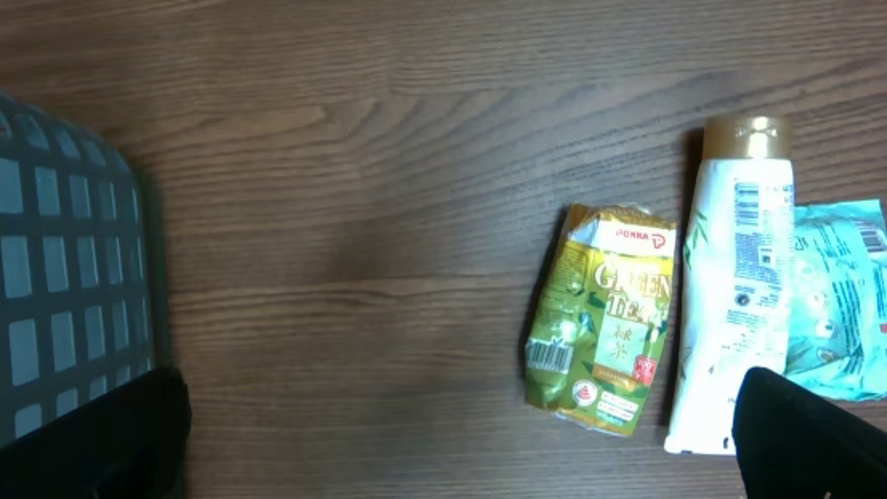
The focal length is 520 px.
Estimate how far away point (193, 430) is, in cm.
35.9
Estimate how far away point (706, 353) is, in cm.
31.5
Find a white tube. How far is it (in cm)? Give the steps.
Pixel: (737, 251)
Opposite edges: (720, 452), (752, 117)
Apparent size = √((752 - 720)² + (452 - 117)²) = 337 px
Actual size ≈ 20.4 cm
Depth = focal length · actual size / apparent size = 520 · 20.4 / 337 = 31.5 cm
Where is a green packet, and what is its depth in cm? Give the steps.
Pixel: (595, 344)
Opposite edges: (571, 419), (637, 209)
Apparent size = √((637 - 571)² + (419 - 209)²) = 220 px
Actual size ≈ 12.8 cm
Depth = focal length · actual size / apparent size = 520 · 12.8 / 220 = 30.3 cm
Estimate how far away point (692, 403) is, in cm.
31.9
